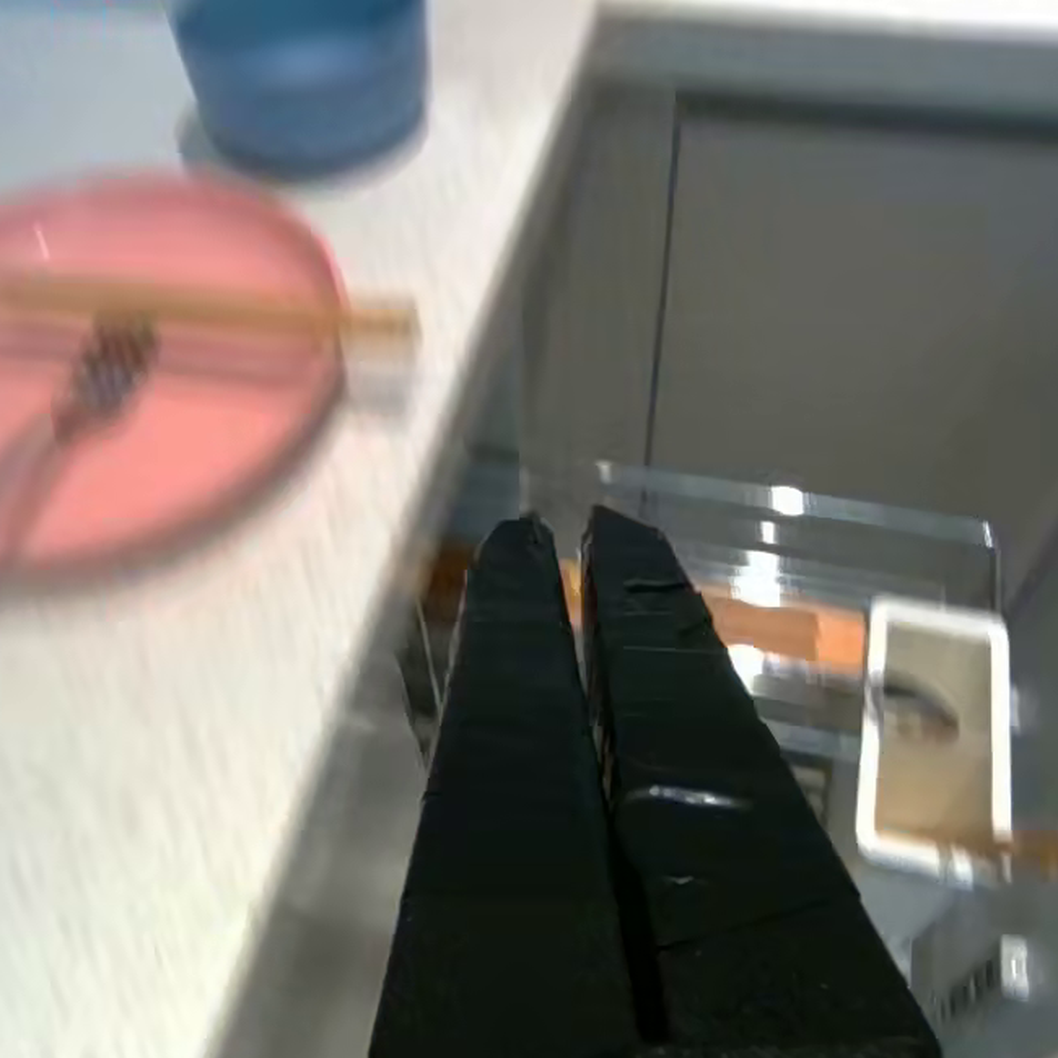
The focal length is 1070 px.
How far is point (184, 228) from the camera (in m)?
0.424
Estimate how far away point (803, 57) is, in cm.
56.3
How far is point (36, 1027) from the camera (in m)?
0.270
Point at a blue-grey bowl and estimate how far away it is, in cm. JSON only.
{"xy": [326, 96], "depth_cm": 45.7}
